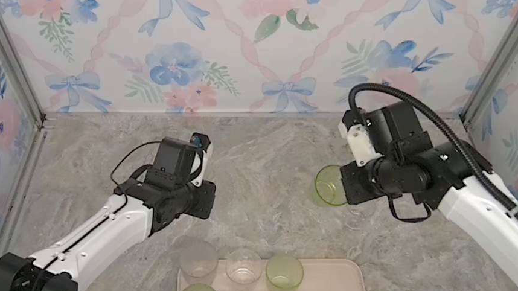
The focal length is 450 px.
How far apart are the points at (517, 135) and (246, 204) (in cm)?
67.8
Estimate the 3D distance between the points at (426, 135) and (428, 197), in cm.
9.7
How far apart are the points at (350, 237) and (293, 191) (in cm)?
17.1
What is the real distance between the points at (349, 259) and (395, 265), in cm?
9.7
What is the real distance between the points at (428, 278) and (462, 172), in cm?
48.9
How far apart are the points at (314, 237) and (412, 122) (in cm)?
46.4
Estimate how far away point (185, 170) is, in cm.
72.6
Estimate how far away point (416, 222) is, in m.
0.642
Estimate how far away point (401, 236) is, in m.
1.015
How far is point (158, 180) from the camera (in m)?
0.708
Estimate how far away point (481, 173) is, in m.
0.518
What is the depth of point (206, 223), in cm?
102.9
